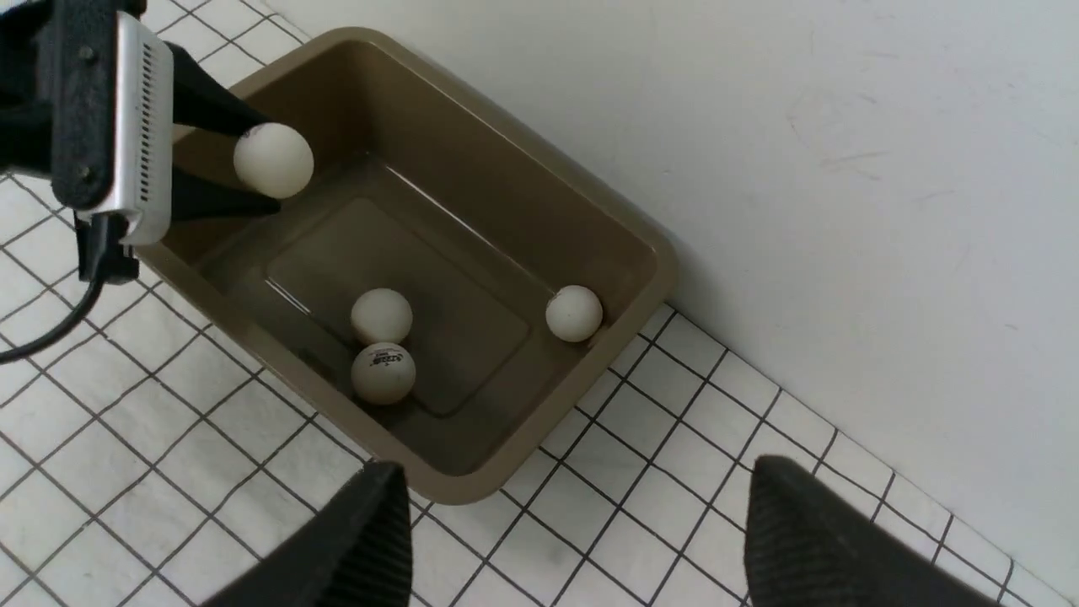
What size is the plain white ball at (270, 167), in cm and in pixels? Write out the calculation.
True span ≈ 4.0 cm
Edges: (258, 192), (290, 128)
Span in pixels = √((290 - 258)² + (192 - 128)²) = 72 px
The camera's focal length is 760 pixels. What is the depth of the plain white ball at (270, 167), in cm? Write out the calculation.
Distance from the camera = focal length · true span / span in pixels = 760 · 4.0 / 72 = 42.2 cm
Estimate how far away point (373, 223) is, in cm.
57.6
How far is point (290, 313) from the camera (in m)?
0.526
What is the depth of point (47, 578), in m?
0.419
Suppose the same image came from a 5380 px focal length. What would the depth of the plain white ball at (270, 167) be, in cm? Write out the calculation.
Distance from the camera = focal length · true span / span in pixels = 5380 · 4.0 / 72 = 298.9 cm
